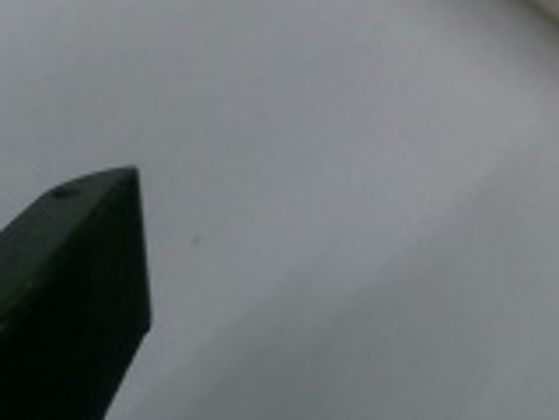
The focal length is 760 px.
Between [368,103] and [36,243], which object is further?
[368,103]

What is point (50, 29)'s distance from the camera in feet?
0.545

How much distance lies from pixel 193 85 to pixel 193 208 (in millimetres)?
28

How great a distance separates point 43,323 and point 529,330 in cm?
9.0

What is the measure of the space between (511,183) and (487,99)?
0.066ft

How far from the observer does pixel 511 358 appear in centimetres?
13.0

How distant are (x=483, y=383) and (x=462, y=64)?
0.068 meters

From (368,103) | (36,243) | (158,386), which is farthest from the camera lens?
(368,103)

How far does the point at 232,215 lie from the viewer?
145mm

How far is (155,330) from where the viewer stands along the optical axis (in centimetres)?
13.6

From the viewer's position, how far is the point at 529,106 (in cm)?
15.4

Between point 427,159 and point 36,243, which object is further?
point 427,159

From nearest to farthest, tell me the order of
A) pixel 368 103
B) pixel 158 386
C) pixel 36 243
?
pixel 36 243
pixel 158 386
pixel 368 103

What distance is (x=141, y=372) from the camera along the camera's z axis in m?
0.132

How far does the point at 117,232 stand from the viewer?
0.089 metres

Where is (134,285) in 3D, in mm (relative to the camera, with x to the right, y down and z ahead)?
(-17, 9, 96)

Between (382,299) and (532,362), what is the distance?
2.8 centimetres

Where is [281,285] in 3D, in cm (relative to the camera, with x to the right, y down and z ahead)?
(0.1, 1.3, 13.8)

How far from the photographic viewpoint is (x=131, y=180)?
9.4 cm

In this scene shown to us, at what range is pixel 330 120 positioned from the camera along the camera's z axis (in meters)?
0.153

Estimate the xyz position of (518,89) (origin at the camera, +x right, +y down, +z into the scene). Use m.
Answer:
(0.051, -0.026, 0.155)
